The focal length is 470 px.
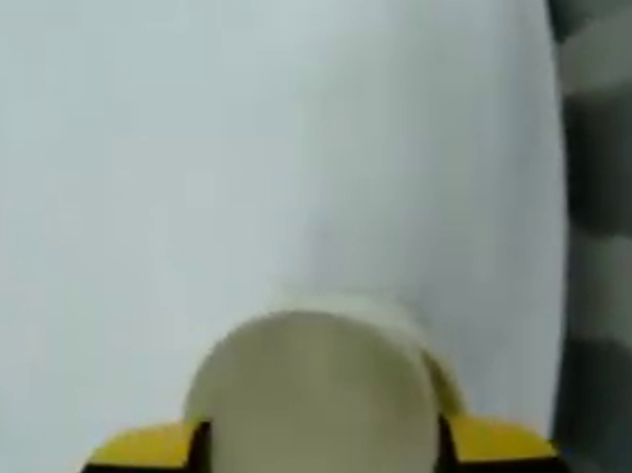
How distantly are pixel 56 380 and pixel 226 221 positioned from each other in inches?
5.26

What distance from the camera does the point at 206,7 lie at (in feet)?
0.745

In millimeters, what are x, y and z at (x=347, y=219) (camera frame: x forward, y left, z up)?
(220, -15, 8)

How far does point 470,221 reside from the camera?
216mm

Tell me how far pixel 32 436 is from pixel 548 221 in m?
0.309

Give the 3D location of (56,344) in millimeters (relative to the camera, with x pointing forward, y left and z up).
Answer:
(228, 141, -60)

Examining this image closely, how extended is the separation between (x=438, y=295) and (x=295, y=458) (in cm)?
13.1

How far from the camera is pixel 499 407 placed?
0.214m

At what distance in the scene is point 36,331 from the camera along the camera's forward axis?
0.229 meters

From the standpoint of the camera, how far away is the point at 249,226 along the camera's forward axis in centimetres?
22.3

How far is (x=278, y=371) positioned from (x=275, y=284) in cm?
11.4

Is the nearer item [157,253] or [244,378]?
[244,378]

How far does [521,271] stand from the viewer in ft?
0.704

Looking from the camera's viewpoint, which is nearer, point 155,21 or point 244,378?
point 244,378

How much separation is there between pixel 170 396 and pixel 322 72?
0.178 meters

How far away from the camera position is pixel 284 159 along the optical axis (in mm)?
222

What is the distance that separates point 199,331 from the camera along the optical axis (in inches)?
8.78

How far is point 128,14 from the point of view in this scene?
0.230 metres

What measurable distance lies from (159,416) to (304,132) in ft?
0.527

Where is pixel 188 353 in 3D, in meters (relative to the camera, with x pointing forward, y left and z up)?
(0.223, 0.062, -0.058)
